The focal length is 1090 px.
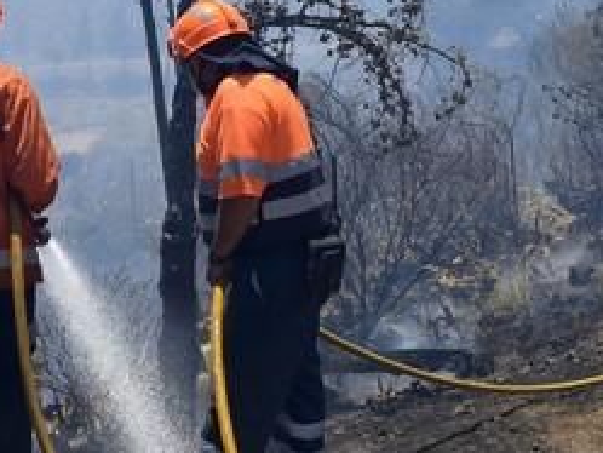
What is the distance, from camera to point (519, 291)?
17.6 m

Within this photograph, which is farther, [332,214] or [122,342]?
[122,342]

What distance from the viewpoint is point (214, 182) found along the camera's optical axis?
435 cm

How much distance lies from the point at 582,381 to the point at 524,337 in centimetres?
449

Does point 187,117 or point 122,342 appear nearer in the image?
point 187,117

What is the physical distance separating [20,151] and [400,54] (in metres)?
6.12

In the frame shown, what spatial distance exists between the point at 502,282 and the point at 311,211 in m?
15.4

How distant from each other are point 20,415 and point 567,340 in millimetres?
5809

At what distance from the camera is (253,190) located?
13.8 ft

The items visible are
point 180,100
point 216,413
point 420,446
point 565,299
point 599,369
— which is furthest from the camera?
point 565,299

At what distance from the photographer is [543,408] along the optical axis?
252 inches

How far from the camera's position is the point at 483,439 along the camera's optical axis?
5933 mm

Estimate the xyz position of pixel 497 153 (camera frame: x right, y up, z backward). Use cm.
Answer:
(423, 162, -2455)

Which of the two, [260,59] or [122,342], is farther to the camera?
[122,342]

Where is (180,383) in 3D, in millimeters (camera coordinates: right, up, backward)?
(-1098, -1401, -9922)

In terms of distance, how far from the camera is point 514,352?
32.6 ft

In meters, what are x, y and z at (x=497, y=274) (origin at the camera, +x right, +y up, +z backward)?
(3.48, -0.83, -20.50)

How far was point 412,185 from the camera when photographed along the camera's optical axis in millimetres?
19519

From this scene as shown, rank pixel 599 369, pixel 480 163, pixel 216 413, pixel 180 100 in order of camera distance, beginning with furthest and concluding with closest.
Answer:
pixel 480 163, pixel 180 100, pixel 599 369, pixel 216 413

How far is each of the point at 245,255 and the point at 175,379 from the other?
5.73 metres

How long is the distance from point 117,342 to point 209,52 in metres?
14.3

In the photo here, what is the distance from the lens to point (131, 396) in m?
10.7

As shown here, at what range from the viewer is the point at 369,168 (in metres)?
19.0
